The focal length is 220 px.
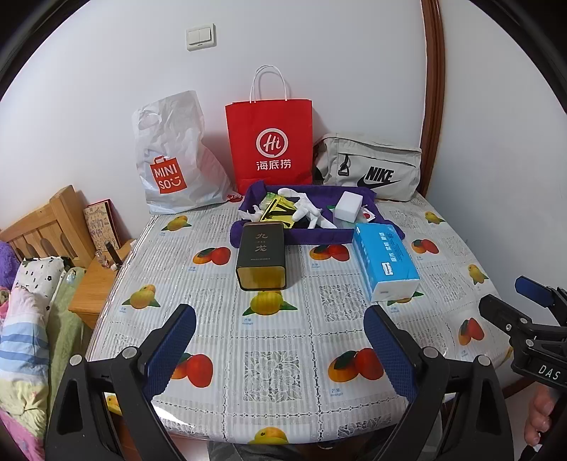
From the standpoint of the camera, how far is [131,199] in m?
0.69

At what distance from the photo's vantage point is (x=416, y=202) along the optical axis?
2.015 ft

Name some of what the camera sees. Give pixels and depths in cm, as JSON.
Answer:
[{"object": "table", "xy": [284, 354], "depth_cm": 28.7}, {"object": "dark tin", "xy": [262, 259], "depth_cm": 34.8}, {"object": "purple tray", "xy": [319, 235], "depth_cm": 45.0}, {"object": "blue tissue pack", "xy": [384, 260], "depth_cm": 34.2}]

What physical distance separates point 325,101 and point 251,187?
37.4cm

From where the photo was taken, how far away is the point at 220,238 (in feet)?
1.60

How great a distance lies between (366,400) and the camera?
22.2 centimetres

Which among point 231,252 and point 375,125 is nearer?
point 231,252

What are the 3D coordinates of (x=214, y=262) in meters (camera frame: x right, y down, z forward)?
(-0.134, 0.033, 0.431)

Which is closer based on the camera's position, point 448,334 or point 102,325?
point 448,334

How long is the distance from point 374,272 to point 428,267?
0.19 metres

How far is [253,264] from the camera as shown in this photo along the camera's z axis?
1.119 feet

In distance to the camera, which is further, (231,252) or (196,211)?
(196,211)

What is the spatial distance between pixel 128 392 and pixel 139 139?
557 millimetres

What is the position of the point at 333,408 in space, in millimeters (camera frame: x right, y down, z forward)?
(70, 211, 220)

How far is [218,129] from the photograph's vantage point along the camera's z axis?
600mm

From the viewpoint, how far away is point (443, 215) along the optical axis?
676 mm

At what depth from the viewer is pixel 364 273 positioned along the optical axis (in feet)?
1.25

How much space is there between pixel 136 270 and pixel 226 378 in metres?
0.32
